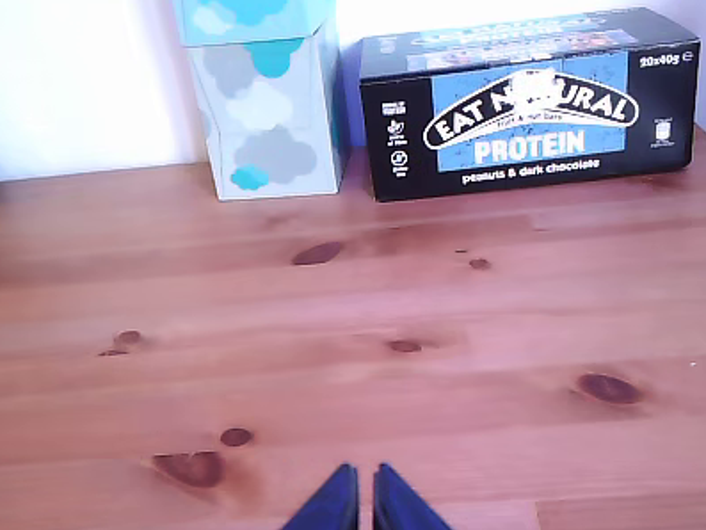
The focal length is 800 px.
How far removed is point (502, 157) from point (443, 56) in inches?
3.39

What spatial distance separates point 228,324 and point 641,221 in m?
0.28

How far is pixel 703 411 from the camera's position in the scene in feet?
1.16

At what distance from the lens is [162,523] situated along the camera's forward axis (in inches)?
12.99

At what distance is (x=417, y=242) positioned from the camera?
21.25 inches

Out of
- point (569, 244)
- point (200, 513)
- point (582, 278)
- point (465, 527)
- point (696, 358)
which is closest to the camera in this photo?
point (465, 527)

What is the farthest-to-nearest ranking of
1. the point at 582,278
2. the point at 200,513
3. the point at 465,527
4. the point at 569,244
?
the point at 569,244 → the point at 582,278 → the point at 200,513 → the point at 465,527

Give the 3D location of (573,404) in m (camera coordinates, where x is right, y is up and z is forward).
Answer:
(0.102, -0.064, 0.368)

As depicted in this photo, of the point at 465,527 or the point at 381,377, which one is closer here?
the point at 465,527

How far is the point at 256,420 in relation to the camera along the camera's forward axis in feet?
1.26

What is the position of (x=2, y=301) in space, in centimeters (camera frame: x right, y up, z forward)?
(-23.2, -2.4, 53.5)

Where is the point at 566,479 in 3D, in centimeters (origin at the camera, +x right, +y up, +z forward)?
(8.7, -8.8, 32.5)

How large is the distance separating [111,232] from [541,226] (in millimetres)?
320

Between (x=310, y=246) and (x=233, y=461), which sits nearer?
(x=233, y=461)

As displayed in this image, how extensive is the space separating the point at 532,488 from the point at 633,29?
1.340ft

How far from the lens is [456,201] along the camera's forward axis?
1.948ft

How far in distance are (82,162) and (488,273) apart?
43.5 cm

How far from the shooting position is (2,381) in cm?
44.4

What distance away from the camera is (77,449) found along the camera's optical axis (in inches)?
15.05

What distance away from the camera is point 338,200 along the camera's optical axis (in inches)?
24.57

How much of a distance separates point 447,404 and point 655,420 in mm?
92

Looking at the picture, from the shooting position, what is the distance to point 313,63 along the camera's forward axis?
59.0 centimetres

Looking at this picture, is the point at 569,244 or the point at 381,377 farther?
the point at 569,244
